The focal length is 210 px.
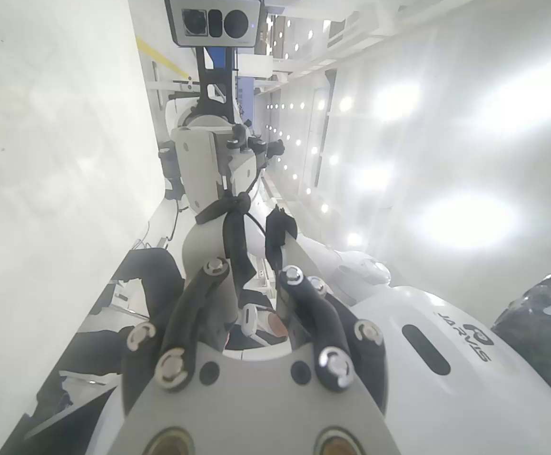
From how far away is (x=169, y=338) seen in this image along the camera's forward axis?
0.210ft

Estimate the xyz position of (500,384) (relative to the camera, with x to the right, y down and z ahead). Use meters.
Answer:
(0.269, 0.188, 0.282)

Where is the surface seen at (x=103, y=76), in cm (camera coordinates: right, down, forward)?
(-30.6, -26.9, 34.8)

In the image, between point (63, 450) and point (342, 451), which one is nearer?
point (342, 451)

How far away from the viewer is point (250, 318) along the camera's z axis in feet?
3.65

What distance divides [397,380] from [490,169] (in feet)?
13.58

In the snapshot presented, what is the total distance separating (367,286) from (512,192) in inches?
150.83

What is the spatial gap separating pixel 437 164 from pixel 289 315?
468.5cm

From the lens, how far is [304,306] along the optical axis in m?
0.08

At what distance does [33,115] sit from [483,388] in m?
0.61

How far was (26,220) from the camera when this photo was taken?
0.21 metres

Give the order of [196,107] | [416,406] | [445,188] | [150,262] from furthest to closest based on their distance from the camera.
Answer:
1. [445,188]
2. [150,262]
3. [416,406]
4. [196,107]

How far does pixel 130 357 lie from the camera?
6.3 centimetres

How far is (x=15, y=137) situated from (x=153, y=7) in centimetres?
327.0

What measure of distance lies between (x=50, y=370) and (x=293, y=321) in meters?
0.34

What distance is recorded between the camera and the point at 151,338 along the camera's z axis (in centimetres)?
6.7

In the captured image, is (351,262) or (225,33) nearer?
(225,33)

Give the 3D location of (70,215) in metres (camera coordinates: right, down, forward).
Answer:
(-0.280, -0.016, 0.269)

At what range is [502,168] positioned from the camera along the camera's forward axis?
3050mm

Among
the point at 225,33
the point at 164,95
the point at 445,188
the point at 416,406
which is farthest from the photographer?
the point at 445,188

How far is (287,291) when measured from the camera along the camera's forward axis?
86mm

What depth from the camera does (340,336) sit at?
2.75 inches

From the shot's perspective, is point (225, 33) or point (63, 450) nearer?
point (225, 33)
